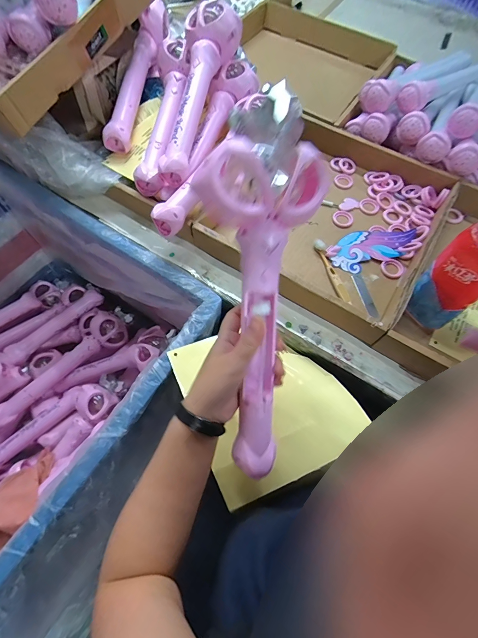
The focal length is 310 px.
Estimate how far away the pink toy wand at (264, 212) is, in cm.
31.0
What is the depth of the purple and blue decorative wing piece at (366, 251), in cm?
55.8
